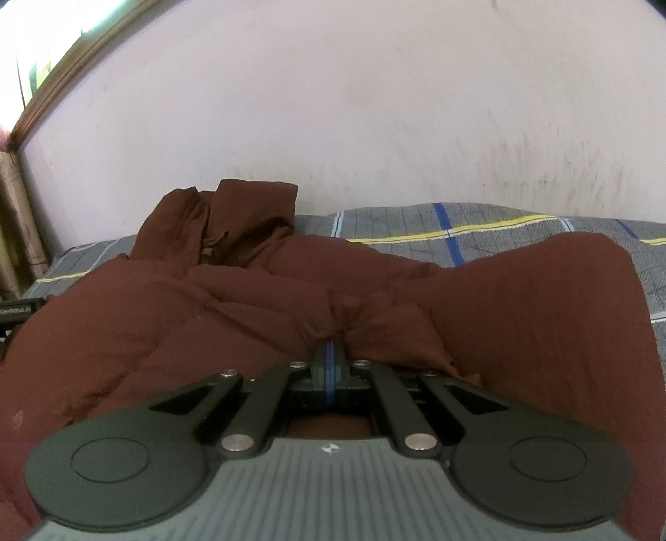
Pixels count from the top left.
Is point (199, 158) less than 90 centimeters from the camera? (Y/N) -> Y
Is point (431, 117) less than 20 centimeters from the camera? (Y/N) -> N
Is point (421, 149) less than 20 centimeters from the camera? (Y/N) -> N
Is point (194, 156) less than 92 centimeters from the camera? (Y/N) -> Y
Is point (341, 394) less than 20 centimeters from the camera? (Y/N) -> Y
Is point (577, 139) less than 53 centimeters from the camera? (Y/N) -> Y
